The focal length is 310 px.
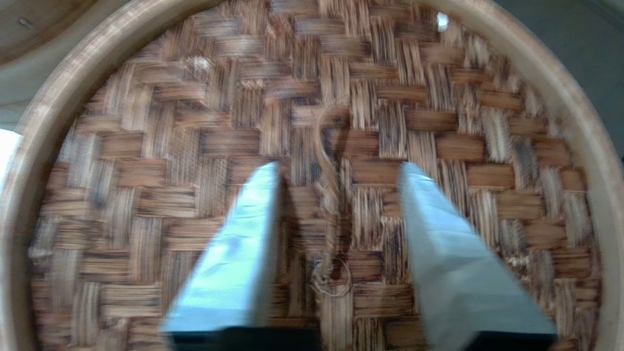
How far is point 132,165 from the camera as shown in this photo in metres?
0.13

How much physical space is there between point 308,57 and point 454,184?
86 millimetres

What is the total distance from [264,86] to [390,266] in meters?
0.09

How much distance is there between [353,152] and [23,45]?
22.2 centimetres

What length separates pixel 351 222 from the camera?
5.06 inches

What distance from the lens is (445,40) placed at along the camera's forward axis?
0.15 m

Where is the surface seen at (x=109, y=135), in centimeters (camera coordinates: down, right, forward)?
(-1.8, -9.0, 13.7)

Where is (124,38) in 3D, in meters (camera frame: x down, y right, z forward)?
(-0.062, -0.086, 0.141)

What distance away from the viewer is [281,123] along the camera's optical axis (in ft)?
0.45

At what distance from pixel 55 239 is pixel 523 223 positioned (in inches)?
7.72

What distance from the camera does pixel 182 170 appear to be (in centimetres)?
13.3

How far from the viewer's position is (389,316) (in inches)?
4.74

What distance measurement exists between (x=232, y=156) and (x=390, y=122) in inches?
2.77

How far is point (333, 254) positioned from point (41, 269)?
4.69 inches

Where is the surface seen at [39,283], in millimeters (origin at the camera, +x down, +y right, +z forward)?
(43, -111, 126)

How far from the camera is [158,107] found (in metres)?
0.14

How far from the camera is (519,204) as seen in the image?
0.13 metres

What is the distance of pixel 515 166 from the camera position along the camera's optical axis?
13.8cm
